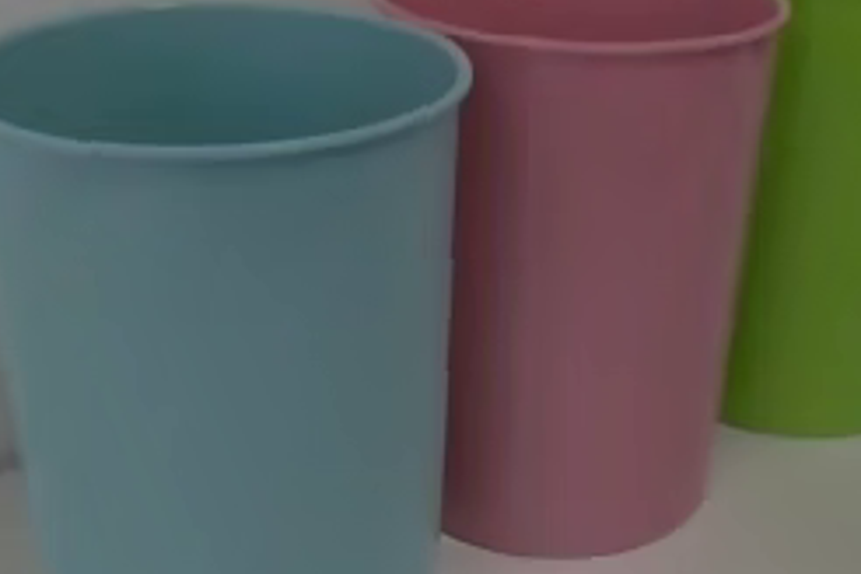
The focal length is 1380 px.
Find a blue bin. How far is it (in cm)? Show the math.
Location: (222, 372)
Endpoints: (5, 374), (446, 374)
Size in the image = 446 - 5 = 441 px
Actual size: about 14.2 cm
Depth = focal length * actual size / size in the image = 1380 * 14.2 / 441 = 44.4 cm
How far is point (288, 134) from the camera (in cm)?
51.4
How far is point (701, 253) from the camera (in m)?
0.530
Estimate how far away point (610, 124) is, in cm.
48.1
